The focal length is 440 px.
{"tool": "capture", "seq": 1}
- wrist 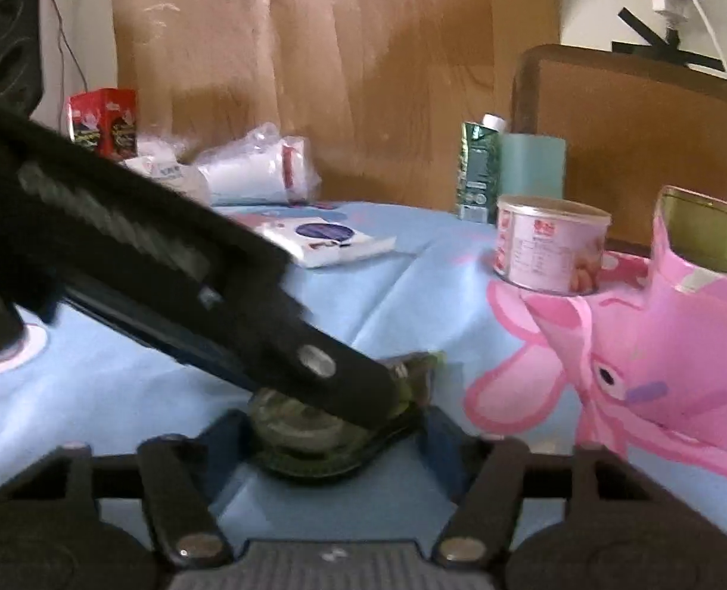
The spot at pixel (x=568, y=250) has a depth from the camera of 0.254 m.
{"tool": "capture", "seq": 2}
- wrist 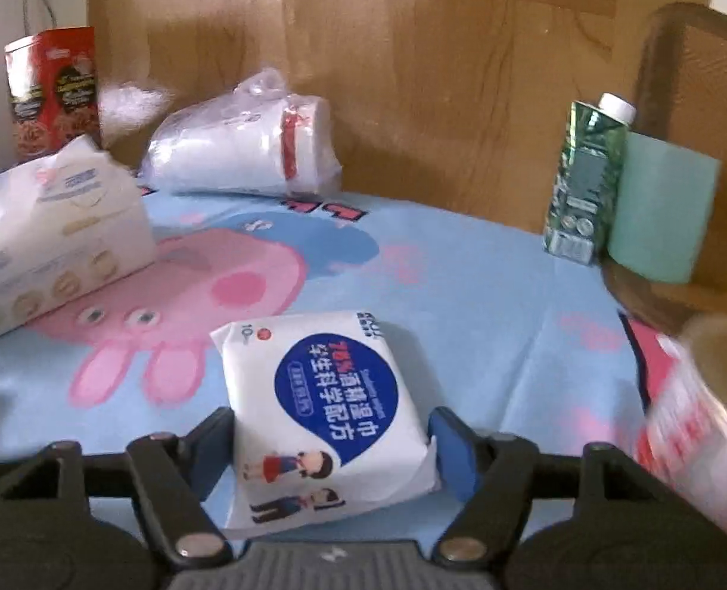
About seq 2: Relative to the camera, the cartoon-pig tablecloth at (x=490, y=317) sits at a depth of 0.221 m.
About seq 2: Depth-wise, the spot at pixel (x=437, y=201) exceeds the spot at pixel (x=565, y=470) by 0.319 m.
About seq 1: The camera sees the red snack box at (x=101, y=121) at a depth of 0.521 m.
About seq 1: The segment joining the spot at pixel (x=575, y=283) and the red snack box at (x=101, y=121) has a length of 0.619 m.
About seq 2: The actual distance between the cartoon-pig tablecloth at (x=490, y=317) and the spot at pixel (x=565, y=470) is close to 0.146 m.
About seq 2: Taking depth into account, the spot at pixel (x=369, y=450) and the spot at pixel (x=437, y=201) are 0.315 m apart.
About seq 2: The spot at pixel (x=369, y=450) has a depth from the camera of 0.118 m.
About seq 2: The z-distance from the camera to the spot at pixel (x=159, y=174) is 0.344 m.
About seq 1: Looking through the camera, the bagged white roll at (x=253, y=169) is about 0.507 m away.
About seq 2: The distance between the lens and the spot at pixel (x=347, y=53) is 0.372 m.
